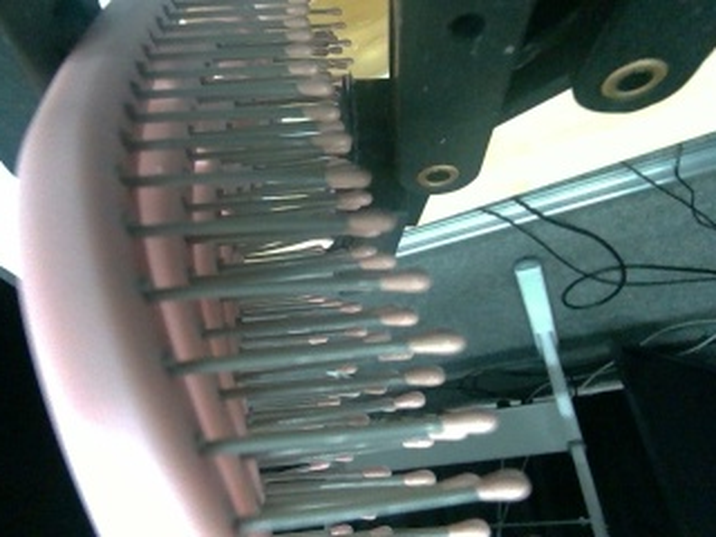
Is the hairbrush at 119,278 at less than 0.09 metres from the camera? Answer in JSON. {"result": true}
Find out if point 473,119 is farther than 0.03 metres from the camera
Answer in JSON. {"result": true}
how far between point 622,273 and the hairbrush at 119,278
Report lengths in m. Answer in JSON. {"result_m": 1.58}
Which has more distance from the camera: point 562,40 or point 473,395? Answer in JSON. {"result": "point 473,395"}
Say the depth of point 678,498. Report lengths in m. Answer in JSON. {"result_m": 1.23}
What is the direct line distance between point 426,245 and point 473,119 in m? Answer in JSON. {"result_m": 1.29}
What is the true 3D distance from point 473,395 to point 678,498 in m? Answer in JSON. {"result_m": 0.84}
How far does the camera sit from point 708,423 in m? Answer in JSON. {"result_m": 1.41}
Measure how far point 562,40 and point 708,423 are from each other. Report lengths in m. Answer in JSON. {"result_m": 1.70}
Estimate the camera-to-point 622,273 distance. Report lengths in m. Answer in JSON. {"result_m": 1.43}
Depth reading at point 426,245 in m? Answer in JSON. {"result_m": 1.35}
